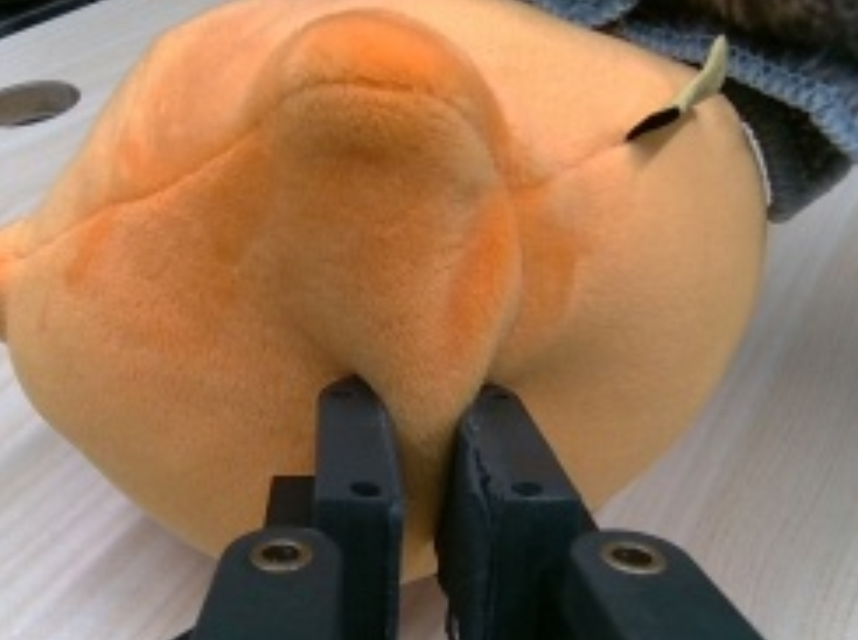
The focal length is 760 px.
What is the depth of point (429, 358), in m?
0.093
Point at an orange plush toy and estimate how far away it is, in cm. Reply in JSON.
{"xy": [376, 246], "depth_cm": 9.0}
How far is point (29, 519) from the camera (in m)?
0.181
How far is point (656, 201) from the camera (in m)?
0.100
